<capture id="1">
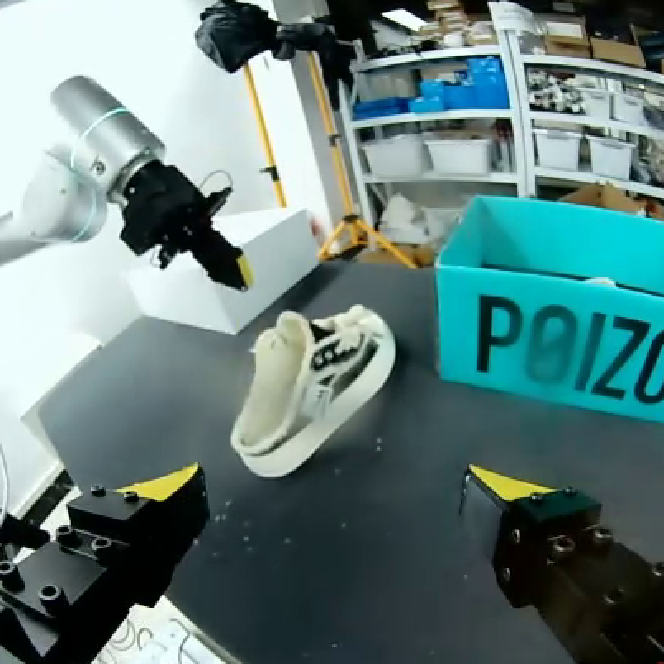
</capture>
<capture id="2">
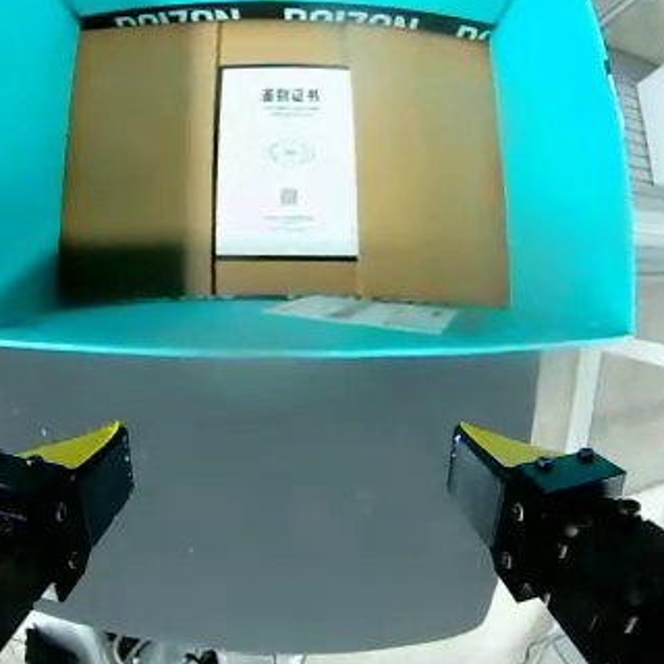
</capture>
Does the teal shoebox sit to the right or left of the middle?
Left.
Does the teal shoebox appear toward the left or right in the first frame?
Right.
